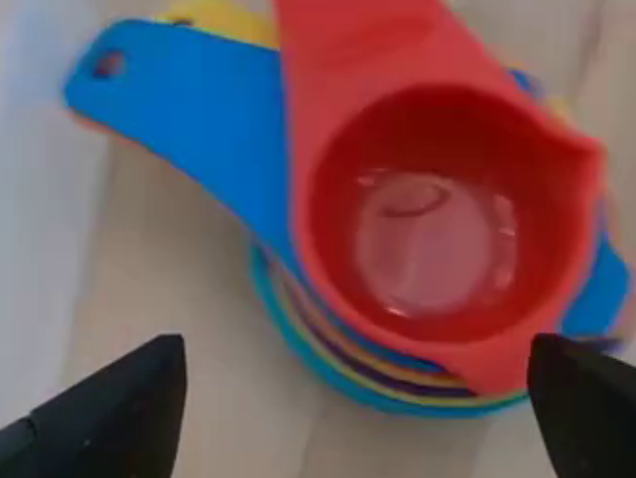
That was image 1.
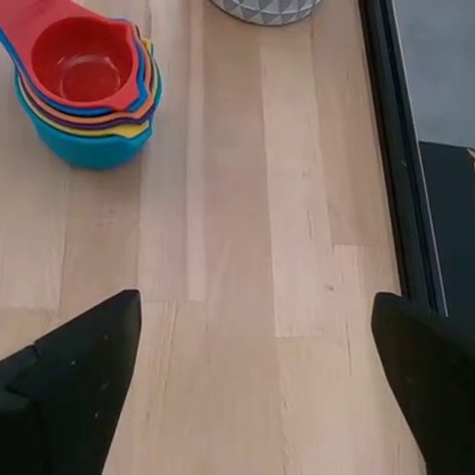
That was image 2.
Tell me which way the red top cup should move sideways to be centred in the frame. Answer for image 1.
Left.
